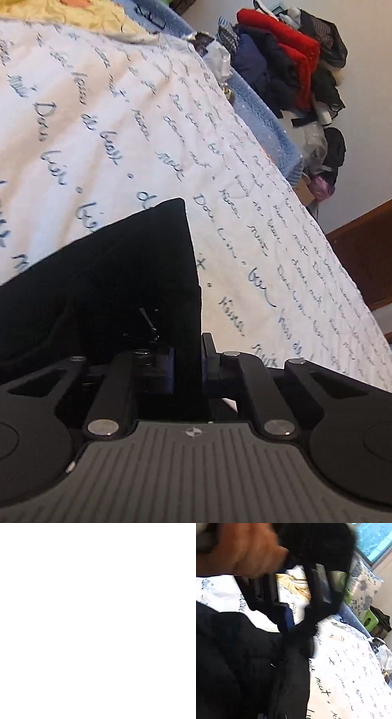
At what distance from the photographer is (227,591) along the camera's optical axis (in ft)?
1.312

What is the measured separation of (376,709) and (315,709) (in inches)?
9.46

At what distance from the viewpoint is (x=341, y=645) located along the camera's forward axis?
2.159 feet

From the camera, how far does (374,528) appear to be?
2.652 m

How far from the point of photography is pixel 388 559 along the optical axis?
284.6 centimetres

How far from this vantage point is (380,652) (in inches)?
40.25

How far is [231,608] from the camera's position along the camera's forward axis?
0.369 m

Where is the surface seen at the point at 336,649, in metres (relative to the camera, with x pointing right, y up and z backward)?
(0.106, -0.069, -0.601)

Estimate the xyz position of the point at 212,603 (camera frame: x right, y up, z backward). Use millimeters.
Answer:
(-115, 28, -340)

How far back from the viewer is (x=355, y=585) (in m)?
2.484

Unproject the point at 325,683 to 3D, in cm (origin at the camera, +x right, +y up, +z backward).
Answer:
(5.5, -10.6, -41.1)

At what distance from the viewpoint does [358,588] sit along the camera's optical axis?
2489 mm

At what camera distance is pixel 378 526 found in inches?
104.52

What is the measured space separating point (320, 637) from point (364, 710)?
205 millimetres
